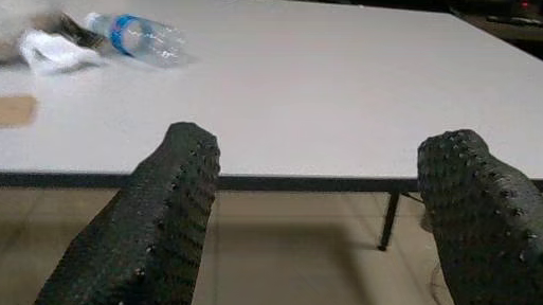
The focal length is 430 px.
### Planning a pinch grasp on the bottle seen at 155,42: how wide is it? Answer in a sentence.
Edge to edge, the bottle seen at 155,42 spans 5.1 centimetres.

